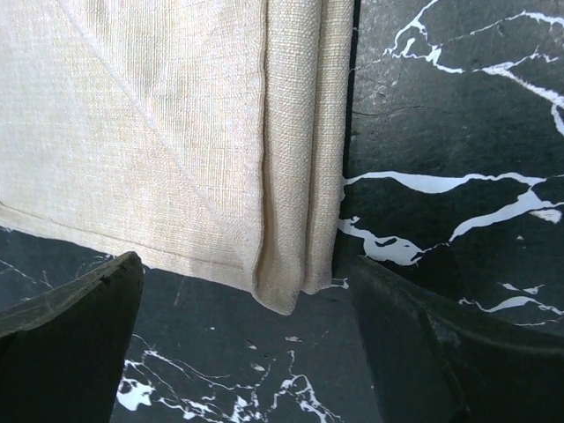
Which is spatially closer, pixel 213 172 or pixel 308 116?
pixel 308 116

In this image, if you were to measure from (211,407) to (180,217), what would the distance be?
0.371ft

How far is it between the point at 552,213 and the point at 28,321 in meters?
0.149

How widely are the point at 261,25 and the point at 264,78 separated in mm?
18

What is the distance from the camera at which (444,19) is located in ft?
0.398

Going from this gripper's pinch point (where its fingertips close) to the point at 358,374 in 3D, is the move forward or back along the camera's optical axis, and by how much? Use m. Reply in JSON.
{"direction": "forward", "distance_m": 0.019}

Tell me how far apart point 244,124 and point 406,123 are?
0.189 ft

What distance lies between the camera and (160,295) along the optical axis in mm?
201

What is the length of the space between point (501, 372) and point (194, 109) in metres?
0.134

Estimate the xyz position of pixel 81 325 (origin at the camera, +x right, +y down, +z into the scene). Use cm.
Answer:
(-5.1, 2.9, 9.2)

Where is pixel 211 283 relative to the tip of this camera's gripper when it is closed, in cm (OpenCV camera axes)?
(-2.1, 1.6, 3.7)

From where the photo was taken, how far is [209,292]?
18.7 centimetres

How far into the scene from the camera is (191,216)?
174 mm

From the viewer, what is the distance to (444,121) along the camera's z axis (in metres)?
0.129

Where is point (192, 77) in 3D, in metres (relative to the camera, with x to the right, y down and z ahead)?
(-0.036, -0.054, 0.152)

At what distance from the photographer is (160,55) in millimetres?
154

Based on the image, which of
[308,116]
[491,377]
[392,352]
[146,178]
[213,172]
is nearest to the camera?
[491,377]

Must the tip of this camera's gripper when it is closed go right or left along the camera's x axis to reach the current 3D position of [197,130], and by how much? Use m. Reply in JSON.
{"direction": "left", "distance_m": 0.020}

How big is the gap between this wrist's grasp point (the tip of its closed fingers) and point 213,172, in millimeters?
38

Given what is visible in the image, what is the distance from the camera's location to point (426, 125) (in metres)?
0.131

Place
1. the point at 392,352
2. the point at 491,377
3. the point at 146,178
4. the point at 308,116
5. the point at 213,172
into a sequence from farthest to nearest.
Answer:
the point at 146,178
the point at 213,172
the point at 308,116
the point at 392,352
the point at 491,377

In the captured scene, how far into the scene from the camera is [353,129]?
14.0 cm

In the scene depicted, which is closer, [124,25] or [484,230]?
[484,230]

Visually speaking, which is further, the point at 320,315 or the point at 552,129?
the point at 320,315

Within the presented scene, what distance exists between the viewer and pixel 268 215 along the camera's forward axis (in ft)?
0.480

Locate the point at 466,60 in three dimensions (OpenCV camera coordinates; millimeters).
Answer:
(57, -47, 122)

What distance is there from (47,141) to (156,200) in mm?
78
